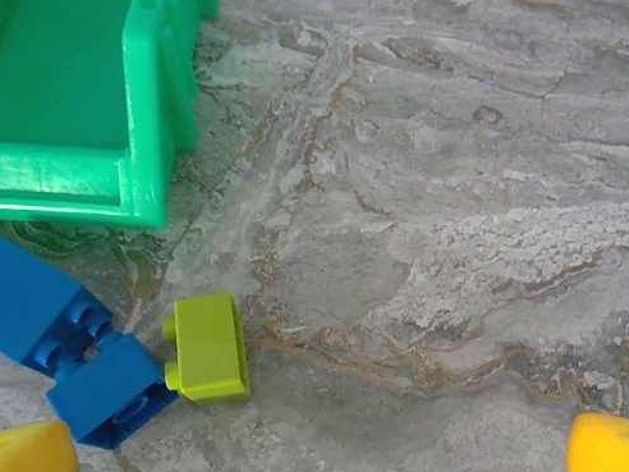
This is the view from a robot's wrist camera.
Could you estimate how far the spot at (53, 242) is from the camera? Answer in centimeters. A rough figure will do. I'd estimate 21 cm.
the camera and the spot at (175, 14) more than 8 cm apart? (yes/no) Yes
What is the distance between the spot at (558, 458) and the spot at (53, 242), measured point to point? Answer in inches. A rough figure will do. They're about 9 in apart.
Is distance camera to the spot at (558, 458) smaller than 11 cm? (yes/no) No
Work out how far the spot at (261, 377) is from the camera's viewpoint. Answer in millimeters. That's 188 mm.
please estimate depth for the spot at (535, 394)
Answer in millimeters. Approximately 186 mm.
